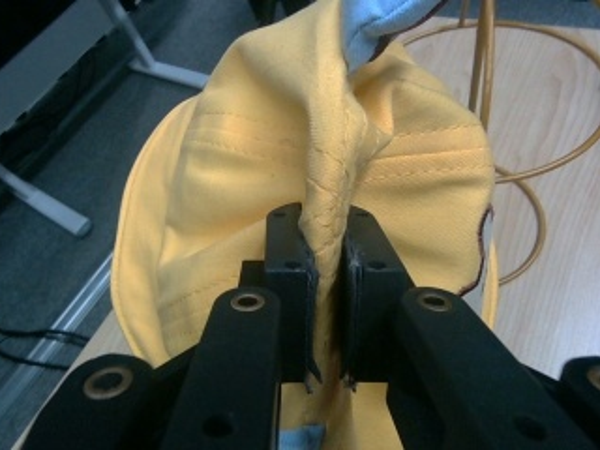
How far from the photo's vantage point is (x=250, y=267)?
0.296ft

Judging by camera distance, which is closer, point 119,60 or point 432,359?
point 432,359

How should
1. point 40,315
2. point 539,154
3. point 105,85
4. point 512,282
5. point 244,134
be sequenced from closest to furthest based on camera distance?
point 244,134 → point 512,282 → point 539,154 → point 40,315 → point 105,85

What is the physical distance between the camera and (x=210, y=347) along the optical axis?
0.06m

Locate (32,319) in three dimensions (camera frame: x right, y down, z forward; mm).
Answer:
(-839, 298, 1228)

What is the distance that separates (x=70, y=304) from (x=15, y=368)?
8.96 inches

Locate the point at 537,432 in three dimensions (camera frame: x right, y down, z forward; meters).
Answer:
(0.028, 0.025, 0.050)

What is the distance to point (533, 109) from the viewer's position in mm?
485

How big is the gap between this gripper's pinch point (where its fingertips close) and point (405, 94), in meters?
0.06

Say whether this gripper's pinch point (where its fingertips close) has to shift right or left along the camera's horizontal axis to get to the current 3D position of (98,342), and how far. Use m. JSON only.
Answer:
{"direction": "left", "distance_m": 0.232}

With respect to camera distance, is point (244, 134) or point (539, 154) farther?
point (539, 154)

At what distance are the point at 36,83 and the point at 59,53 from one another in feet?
0.47

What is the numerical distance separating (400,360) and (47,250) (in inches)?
61.70

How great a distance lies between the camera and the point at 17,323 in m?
1.23

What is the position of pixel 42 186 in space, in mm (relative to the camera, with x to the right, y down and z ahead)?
(-1015, -151, 1544)

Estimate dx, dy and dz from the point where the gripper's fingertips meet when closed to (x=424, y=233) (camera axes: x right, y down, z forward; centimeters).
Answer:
(3.6, -0.5, 1.7)

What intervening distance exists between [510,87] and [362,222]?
1.656 ft

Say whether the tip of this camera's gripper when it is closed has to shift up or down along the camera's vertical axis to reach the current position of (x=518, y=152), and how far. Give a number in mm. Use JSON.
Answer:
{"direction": "up", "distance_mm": 87}

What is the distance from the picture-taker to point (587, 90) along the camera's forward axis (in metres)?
0.48

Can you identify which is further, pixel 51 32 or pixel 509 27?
pixel 51 32

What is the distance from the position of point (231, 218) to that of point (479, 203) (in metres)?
0.08

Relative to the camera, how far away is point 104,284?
1.24 metres

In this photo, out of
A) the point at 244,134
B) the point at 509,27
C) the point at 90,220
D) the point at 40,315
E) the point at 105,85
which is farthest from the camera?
the point at 105,85

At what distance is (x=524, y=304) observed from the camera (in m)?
0.38

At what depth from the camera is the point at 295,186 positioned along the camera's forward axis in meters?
0.13

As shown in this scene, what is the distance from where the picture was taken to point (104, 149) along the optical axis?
1569 millimetres
